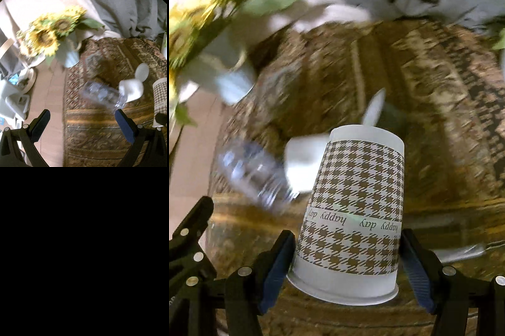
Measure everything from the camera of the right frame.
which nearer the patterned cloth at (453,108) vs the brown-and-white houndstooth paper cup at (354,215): the brown-and-white houndstooth paper cup
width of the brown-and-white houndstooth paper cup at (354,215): 0.052 m
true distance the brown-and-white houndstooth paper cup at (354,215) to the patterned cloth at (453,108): 0.271 m
